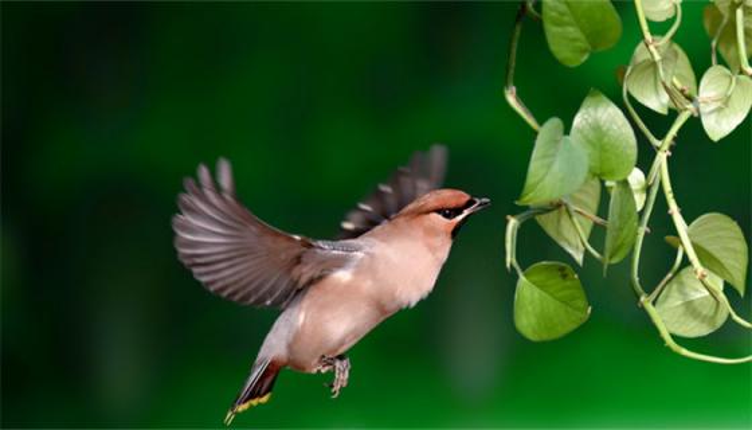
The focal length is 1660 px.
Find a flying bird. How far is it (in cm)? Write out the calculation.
Position in the image: (322, 269)
Edge pixels: (210, 290), (489, 202)
Size in pixels = √((489 - 210)² + (290 - 202)²) = 293 px
True size ≈ 15.9 cm
Distance = focal length · true size / size in pixels = 1660 · 15.9 / 293 = 90.1 cm
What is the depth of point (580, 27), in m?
0.705
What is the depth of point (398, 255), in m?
0.878
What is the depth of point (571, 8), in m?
0.704
